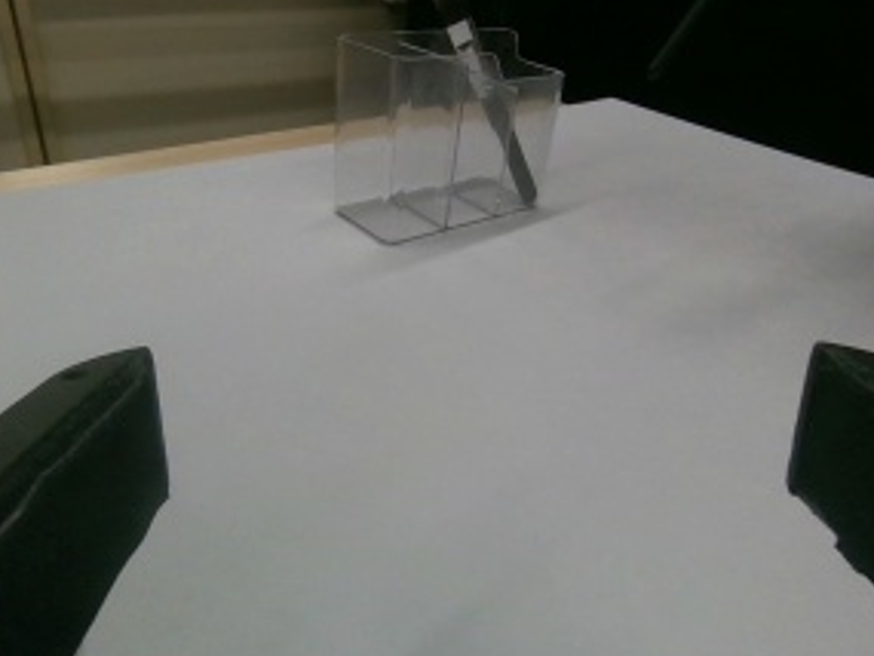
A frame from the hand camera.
Q: Determine whether the organizer @ (x=446, y=121) is narrower than 0.05 m.
A: No
Q: Estimate the distance between the camera and the organizer @ (x=446, y=121). Tell me briefly.
A: It's roughly 0.347 m from the lens.
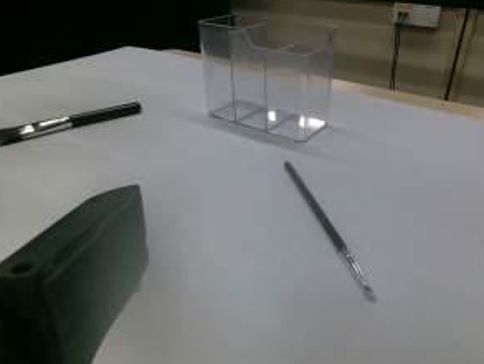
Q: Estimate the distance between the camera and the organizer @ (x=266, y=53). Tell me briefly.
A: It's roughly 0.320 m from the lens.
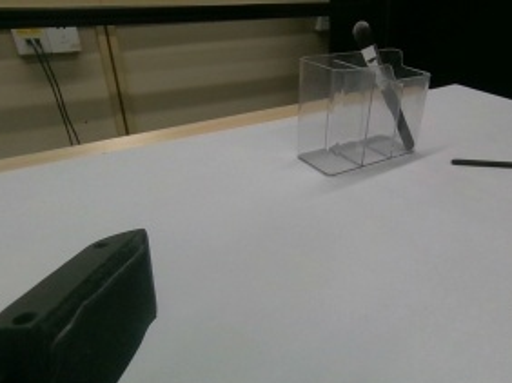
Q: Estimate the distance between the camera and the pen @ (x=467, y=162). Tell me briefly.
A: It's roughly 0.414 m from the lens.
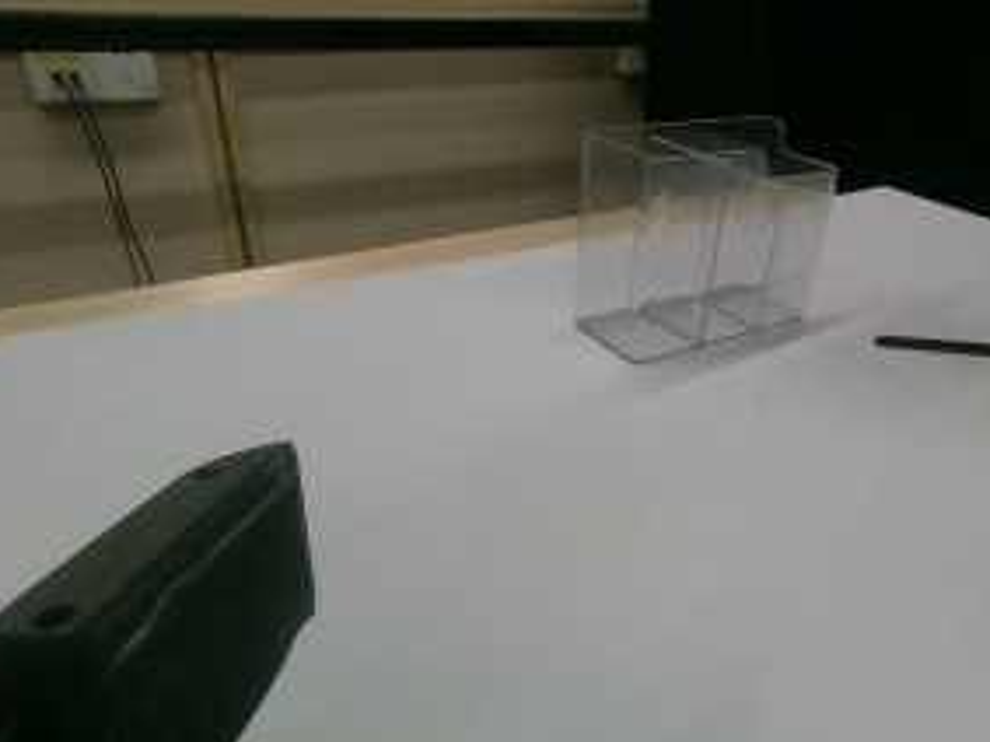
Q: Estimate the distance between the camera and the pen @ (x=904, y=341). Tell me briefly.
A: It's roughly 0.409 m from the lens.
